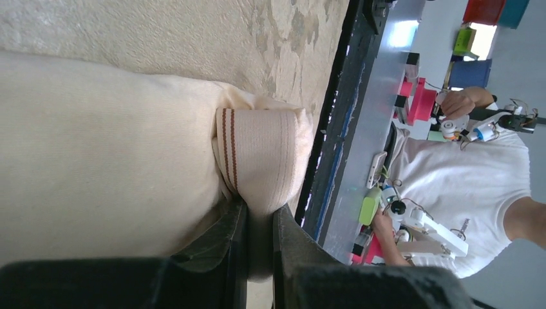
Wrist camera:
<question>Can you see whether the surface at (470,248) or the surface at (71,149) is farther from the camera?</question>
<answer>the surface at (470,248)</answer>
<question>How far is the surface at (337,194) away from the surface at (470,248)?</question>
<answer>37.3 in</answer>
<question>Work out how much farther the surface at (337,194) lies from the camera than the surface at (103,159) does.</question>
<answer>11.8 in</answer>
